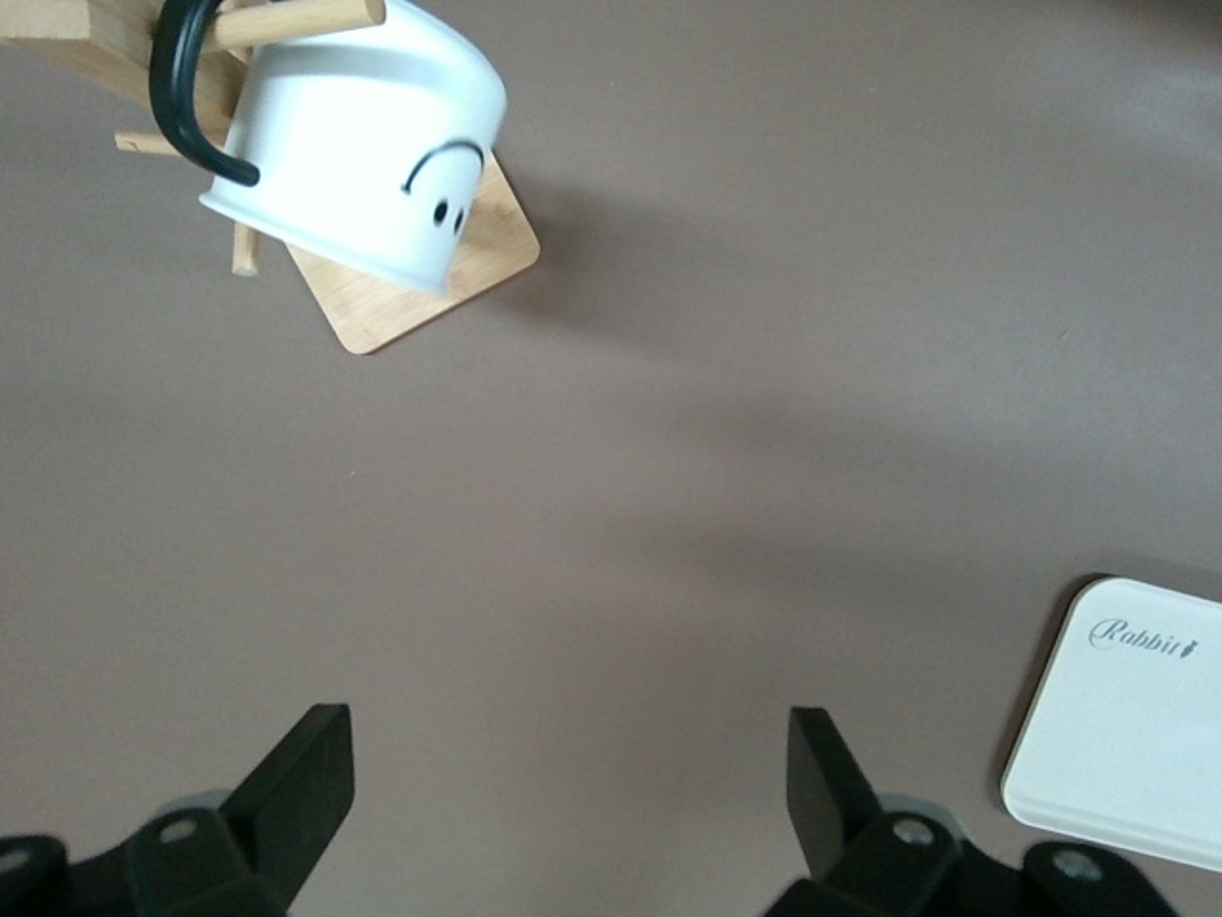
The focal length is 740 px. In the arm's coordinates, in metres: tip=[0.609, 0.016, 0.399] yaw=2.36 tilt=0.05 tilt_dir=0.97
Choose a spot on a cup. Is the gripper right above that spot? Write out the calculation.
Cup: at (363, 132)
Where the gripper would land: (598, 473)
Gap right in the image ≈ -0.069 m
Gap up in the image ≈ 0.161 m
Image right, in the arm's axes = (cos(yaw), sin(yaw)) = (cos(2.36), sin(2.36)) = (-0.710, 0.704)
Image up, in the arm's axes = (-sin(yaw), cos(yaw)) = (-0.704, -0.710)
Move = gap right × image right + gap up × image up = -0.069 × (-0.710, 0.704) + 0.161 × (-0.704, -0.710) = (-0.064, -0.163) m
New position = tip + move = (0.609, 0.016) + (-0.064, -0.163) = (0.545, -0.147) m
Length of the move = √((-0.064)² + (-0.163)²) = 0.175 m
Lined up (within 0.02 m)? 0.175 ≥ 0.02, so no
